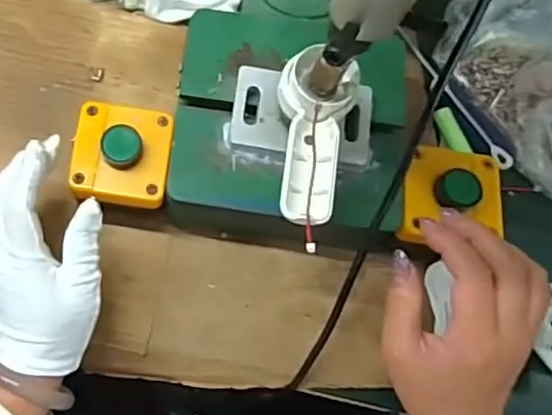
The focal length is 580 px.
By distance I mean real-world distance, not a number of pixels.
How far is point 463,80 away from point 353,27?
0.255 meters

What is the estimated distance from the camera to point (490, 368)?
0.350 metres

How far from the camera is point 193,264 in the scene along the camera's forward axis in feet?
1.452

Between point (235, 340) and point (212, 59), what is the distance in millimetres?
209

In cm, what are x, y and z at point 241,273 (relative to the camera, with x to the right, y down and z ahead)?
(-3.0, 5.0, 44.8)

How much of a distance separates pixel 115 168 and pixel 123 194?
20 millimetres

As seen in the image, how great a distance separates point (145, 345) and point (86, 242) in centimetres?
10.2

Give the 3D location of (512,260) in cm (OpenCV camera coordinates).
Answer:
(12.8, 2.9, 36.2)

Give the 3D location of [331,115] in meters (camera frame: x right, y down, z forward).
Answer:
(0.031, -0.057, 0.370)

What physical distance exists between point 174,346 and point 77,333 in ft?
0.280

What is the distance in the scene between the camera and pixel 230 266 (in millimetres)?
448

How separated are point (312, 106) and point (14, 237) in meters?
0.203

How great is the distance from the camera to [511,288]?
35.9 centimetres

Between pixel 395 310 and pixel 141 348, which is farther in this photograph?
pixel 141 348

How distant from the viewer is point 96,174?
386 mm

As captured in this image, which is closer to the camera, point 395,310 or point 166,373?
point 395,310

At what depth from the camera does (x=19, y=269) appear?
348 millimetres

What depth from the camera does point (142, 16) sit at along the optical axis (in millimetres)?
481

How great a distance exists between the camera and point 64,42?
0.461m

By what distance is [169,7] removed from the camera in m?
0.480
